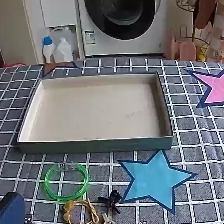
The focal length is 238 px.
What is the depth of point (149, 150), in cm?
44.1
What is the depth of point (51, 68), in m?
0.651
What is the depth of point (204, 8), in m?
1.175
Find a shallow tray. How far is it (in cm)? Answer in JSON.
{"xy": [92, 143], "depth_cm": 41.9}
